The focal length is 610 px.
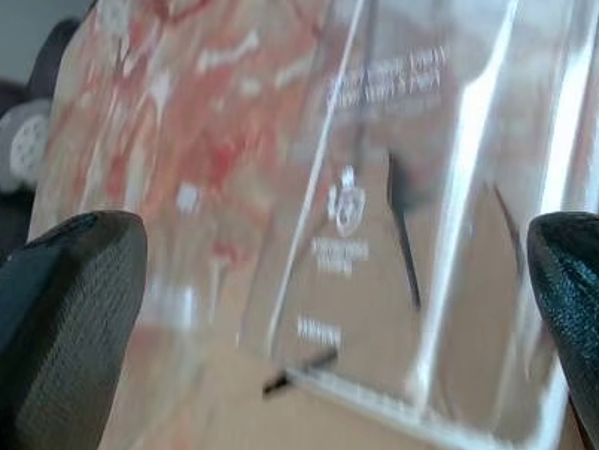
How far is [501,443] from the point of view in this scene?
5.65 inches

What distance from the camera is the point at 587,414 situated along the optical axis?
0.083 meters

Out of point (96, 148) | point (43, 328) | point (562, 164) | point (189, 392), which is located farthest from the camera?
point (96, 148)

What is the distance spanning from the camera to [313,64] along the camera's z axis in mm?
255

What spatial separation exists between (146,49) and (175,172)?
0.495 feet

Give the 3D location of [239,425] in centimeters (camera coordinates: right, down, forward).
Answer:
(-2.4, 7.9, 24.2)

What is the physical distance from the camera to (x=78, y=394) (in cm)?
7.3

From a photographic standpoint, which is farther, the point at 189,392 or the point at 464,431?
the point at 189,392

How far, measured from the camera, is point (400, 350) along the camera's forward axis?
0.171 meters

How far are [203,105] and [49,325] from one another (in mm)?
296

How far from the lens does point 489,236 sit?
0.153m

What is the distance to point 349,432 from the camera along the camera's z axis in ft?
0.566

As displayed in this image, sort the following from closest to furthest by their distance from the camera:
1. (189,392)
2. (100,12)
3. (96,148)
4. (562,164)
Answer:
(562,164)
(189,392)
(96,148)
(100,12)

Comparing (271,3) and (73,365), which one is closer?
(73,365)

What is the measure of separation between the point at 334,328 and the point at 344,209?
0.133 ft

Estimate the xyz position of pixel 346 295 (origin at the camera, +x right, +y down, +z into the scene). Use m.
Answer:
(0.015, 0.023, 0.199)

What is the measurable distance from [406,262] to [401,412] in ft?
0.134

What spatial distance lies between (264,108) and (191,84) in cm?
10.4

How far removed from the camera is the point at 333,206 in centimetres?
21.8

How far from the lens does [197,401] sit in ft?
0.969

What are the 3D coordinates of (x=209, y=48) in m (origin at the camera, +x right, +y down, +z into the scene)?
(-0.055, -0.107, 0.358)

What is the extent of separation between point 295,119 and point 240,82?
2.65 inches

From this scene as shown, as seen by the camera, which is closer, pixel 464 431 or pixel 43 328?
pixel 43 328
